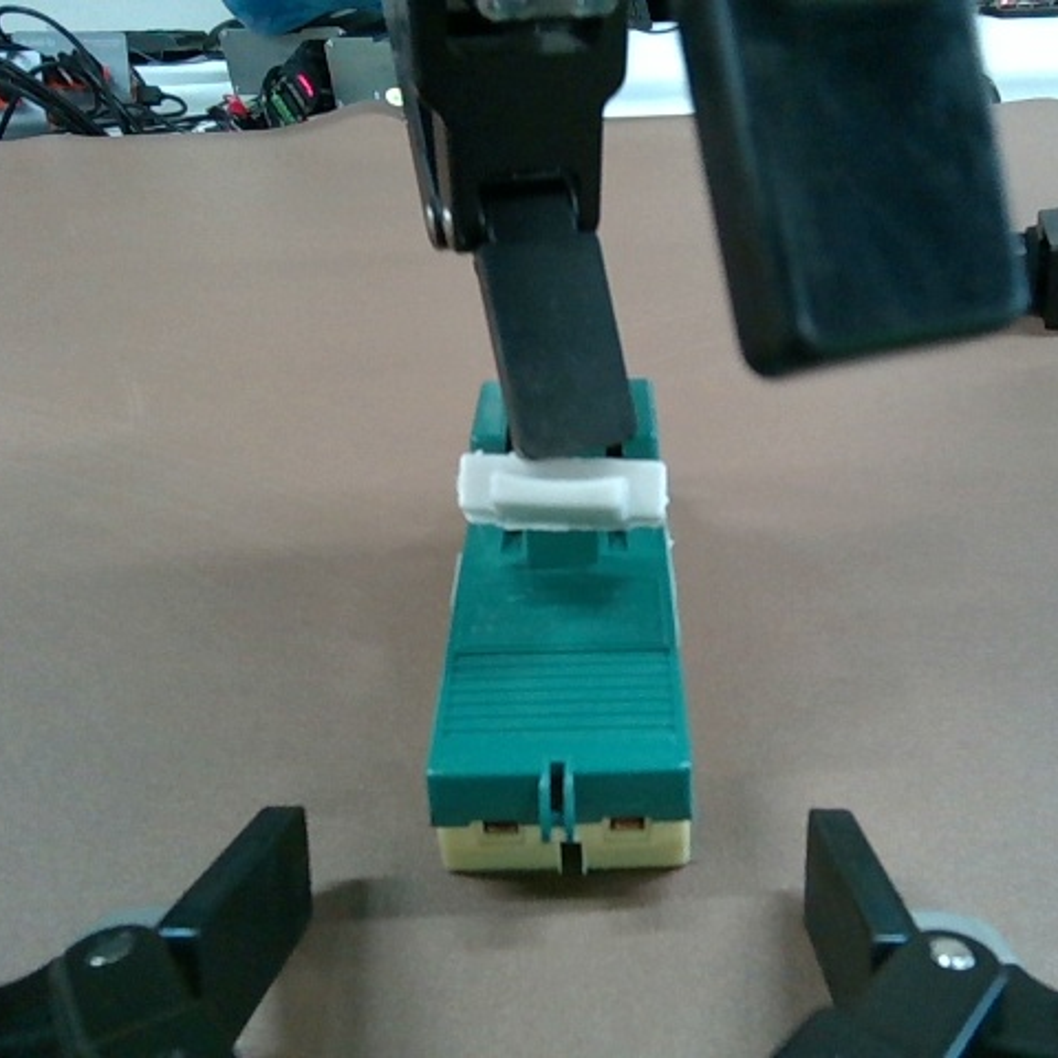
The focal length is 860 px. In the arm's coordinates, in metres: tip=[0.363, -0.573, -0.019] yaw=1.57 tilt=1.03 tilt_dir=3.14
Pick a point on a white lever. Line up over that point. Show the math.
White lever: at (558, 490)
Where the gripper would land: (557, 861)
Error right in the picture ≈ 0.002 m
Error up in the picture ≈ 0.037 m
Picture right, in the arm's axes = (cos(yaw), sin(yaw)) = (cos(1.57), sin(1.57)) = (0.001, 1.000)
Picture up, in the arm's axes = (-sin(yaw), cos(yaw)) = (-1.000, 0.001)
Move = error right × picture right + error up × picture up = 0.002 × (0.001, 1.000) + 0.037 × (-1.000, 0.001) = (-0.037, 0.002) m
Goal = tip + move = (0.363, -0.573) + (-0.037, 0.002) = (0.326, -0.571) m
Distance to move = √((-0.037)² + 0.002²) = 0.037 m
Lined up to begin with (within 0.02 m)? 0.037 ≥ 0.02, so no
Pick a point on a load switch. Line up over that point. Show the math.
Load switch: at (558, 682)
Where the gripper would land: (557, 861)
Error right in the picture ≈ 0.002 m
Error up in the picture ≈ 0.011 m
Picture right, in the arm's axes = (cos(yaw), sin(yaw)) = (cos(1.57), sin(1.57)) = (0.001, 1.000)
Picture up, in the arm's axes = (-sin(yaw), cos(yaw)) = (-1.000, 0.001)
Move = error right × picture right + error up × picture up = 0.002 × (0.001, 1.000) + 0.011 × (-1.000, 0.001) = (-0.011, 0.002) m
Goal = tip + move = (0.363, -0.573) + (-0.011, 0.002) = (0.352, -0.571) m
Distance to move = √((-0.011)² + 0.002²) = 0.011 m
Lined up to begin with (within 0.02 m)? 0.011 < 0.02, so yes
